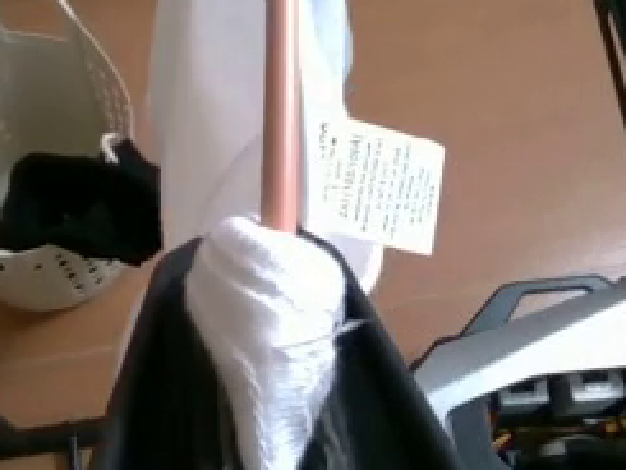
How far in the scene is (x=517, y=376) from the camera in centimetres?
111.5

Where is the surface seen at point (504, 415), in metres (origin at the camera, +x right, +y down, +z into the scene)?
(0.256, 0.247, 1.172)

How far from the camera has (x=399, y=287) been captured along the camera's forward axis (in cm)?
142.6

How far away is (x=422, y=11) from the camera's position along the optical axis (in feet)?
5.424

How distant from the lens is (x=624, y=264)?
56.46 inches

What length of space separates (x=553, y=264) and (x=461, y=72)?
15.62 inches

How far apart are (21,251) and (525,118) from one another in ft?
3.014

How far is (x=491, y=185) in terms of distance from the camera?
59.28 inches

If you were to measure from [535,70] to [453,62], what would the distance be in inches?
5.61

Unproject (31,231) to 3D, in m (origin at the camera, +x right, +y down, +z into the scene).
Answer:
(-0.376, -0.006, 1.081)

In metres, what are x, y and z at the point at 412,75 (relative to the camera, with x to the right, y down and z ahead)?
(0.174, -0.288, 1.596)

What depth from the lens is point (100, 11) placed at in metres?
1.660

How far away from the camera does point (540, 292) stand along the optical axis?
1196 mm

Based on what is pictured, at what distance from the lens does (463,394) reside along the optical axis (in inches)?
43.10

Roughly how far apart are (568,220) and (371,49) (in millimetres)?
472

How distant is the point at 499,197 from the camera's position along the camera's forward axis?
149.6cm
